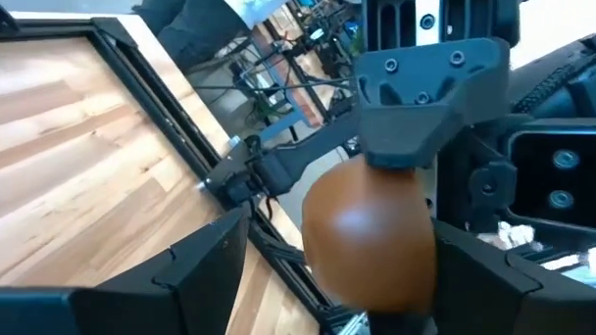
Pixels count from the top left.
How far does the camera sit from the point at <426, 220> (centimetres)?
roughly 8.5 cm

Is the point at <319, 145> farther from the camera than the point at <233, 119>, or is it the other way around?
the point at <233, 119>

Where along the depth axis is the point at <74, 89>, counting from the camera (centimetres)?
roughly 45.4 cm

